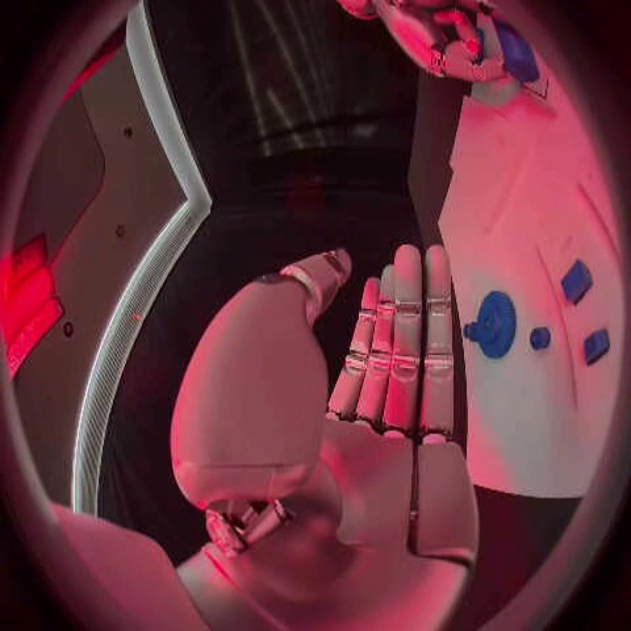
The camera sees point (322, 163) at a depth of 93.9cm.
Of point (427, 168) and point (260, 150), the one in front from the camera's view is point (427, 168).
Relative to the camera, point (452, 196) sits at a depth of 26.3cm.
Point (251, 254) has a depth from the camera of 95.0cm.
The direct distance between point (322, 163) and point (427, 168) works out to 74.9cm.
